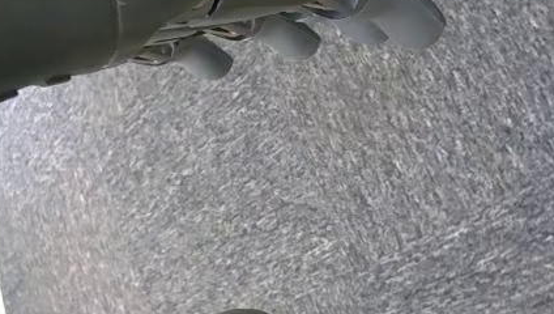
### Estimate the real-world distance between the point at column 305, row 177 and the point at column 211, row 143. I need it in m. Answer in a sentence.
That's roughly 0.223 m.

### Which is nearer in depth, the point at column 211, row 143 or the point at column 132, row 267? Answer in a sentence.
The point at column 211, row 143 is closest.

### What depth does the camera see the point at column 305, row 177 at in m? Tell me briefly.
About 0.844 m.

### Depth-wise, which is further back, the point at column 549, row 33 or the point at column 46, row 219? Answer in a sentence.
The point at column 46, row 219 is deeper.

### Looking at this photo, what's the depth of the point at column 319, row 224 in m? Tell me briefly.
0.823 m.

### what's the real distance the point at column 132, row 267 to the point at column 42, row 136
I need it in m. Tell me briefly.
Looks like 0.497 m.

